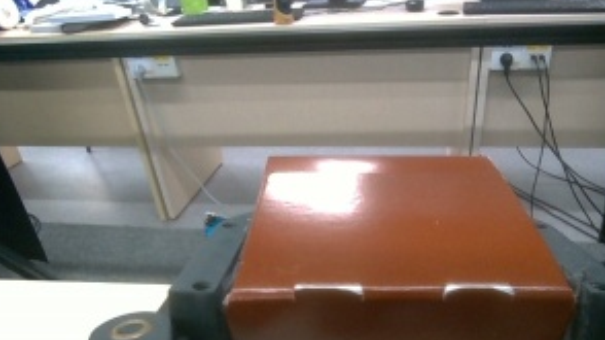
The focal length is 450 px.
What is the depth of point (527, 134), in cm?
147.1
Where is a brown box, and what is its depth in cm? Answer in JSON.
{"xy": [400, 301], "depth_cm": 6.9}
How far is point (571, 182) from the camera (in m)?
1.833
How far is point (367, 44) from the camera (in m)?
0.928
